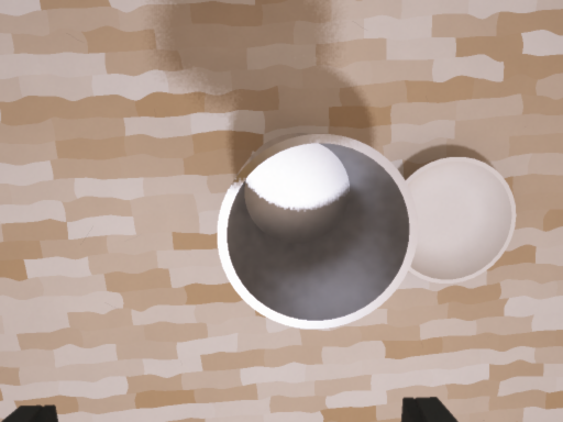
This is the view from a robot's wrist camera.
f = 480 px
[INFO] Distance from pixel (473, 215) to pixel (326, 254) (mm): 117 millimetres
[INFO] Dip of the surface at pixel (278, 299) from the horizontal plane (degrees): 88 deg
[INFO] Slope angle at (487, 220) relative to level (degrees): 38 deg
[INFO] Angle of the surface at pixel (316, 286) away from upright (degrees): 3 deg
